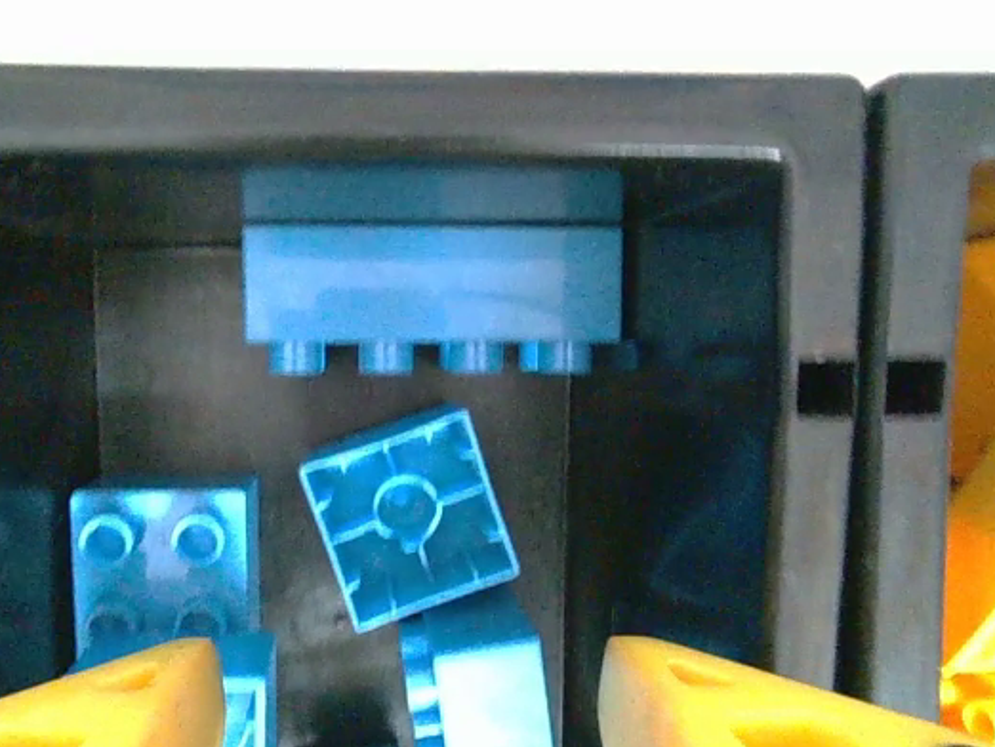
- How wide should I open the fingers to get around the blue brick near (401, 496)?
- 3.2 centimeters
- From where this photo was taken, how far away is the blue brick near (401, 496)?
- 13.7 centimeters
